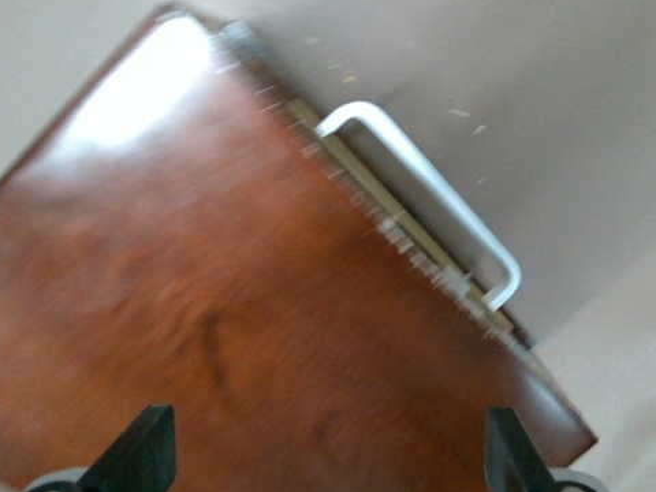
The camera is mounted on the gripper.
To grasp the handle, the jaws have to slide right.
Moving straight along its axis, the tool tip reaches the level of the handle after 6.0 inches.
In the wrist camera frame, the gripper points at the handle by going up.
